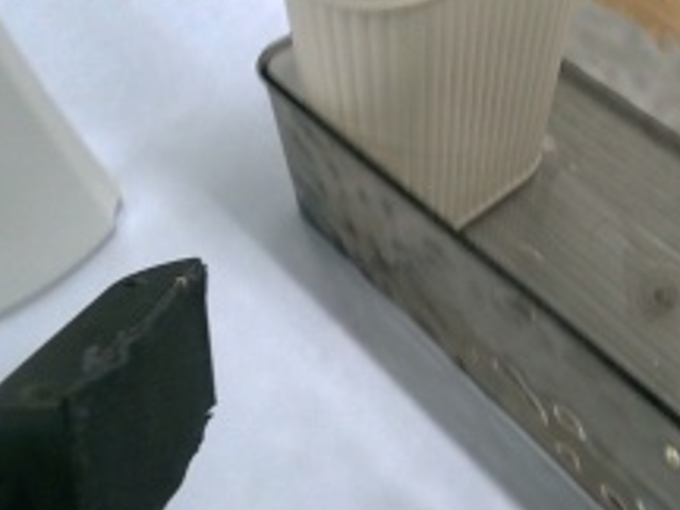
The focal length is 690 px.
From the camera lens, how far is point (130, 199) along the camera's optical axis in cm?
29.3

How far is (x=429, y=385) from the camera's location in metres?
0.23

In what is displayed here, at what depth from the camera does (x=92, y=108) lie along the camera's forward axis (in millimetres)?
325

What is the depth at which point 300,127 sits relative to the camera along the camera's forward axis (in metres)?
0.22

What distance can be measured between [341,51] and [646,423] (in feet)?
0.39

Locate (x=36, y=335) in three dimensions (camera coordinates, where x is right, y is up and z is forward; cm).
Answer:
(-10.9, -2.9, 26.3)

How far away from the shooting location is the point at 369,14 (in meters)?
0.17

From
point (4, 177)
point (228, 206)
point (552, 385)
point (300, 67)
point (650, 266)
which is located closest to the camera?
point (552, 385)

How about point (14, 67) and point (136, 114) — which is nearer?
point (14, 67)

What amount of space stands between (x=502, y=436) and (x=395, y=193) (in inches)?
3.65

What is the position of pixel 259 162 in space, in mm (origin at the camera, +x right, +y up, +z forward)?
(-33, 40, 298)

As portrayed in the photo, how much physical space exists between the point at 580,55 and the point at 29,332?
10.16 inches

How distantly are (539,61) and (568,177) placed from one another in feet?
0.24

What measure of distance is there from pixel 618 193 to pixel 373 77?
137mm

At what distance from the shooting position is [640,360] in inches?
9.06

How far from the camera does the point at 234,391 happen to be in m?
0.24

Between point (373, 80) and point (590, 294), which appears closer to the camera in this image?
point (373, 80)

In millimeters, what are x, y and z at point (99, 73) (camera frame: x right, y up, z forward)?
(-112, 86, 337)

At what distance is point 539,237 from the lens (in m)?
0.26

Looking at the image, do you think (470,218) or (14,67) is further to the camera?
(470,218)

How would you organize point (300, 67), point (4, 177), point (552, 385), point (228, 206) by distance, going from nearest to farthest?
point (552, 385) → point (300, 67) → point (4, 177) → point (228, 206)

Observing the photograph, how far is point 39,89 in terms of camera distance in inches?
9.13

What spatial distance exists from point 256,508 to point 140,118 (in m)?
0.18
